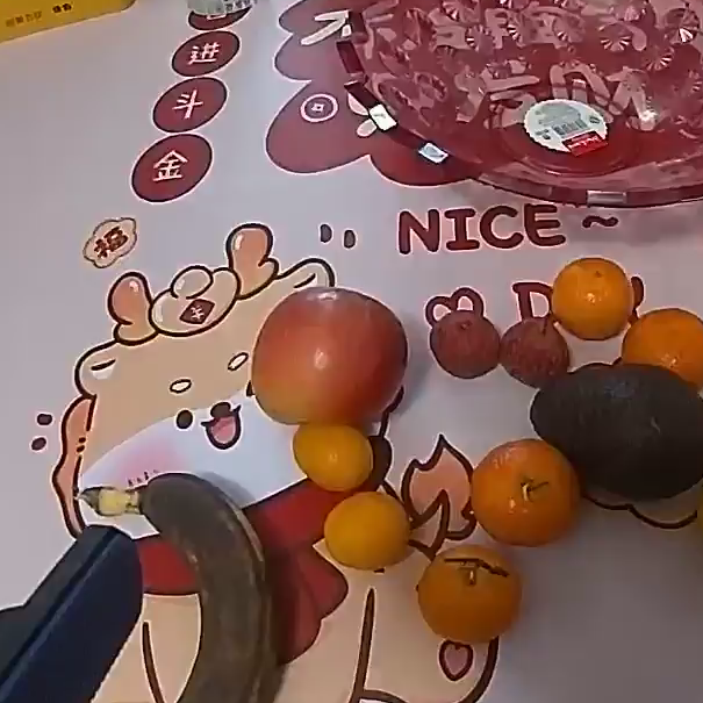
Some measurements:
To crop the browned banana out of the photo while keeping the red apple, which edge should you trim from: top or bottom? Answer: bottom
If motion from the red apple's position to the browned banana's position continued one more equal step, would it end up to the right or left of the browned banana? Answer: left
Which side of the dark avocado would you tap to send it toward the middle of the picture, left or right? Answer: right
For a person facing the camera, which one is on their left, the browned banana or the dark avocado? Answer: the dark avocado
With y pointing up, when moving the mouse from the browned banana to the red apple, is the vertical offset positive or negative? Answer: positive
